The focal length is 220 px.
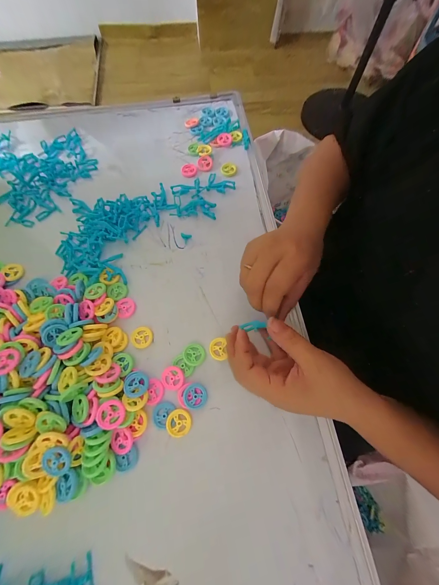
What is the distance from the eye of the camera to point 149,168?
0.45 metres

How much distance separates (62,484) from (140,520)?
10.1 cm

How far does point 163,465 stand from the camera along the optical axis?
31.4 centimetres

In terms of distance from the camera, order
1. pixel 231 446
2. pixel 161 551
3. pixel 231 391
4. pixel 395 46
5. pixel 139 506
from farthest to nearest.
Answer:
pixel 395 46 > pixel 231 391 > pixel 231 446 > pixel 139 506 > pixel 161 551

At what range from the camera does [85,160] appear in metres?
0.44

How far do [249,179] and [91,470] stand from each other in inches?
18.98

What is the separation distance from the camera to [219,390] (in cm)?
39.1

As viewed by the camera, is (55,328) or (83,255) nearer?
(55,328)

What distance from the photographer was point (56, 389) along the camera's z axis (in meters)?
0.27

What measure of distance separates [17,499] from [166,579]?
176 millimetres

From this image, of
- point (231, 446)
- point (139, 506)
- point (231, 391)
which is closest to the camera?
point (139, 506)

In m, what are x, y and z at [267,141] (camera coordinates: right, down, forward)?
(0.142, -0.450, 0.666)

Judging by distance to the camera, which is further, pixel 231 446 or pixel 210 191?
pixel 210 191

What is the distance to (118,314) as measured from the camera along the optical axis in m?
0.33

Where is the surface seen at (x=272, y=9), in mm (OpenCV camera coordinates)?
(346, -1855, 1462)

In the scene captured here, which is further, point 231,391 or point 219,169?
point 219,169

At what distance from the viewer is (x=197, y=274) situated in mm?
355

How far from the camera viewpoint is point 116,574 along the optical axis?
23.0 cm

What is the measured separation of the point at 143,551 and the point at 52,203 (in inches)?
20.38

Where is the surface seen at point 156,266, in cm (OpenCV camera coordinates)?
(-10.1, -4.2, 35.8)

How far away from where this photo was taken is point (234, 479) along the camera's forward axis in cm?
30.2

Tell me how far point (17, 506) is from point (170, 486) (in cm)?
16.4

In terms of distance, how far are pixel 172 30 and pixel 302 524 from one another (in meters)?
2.39
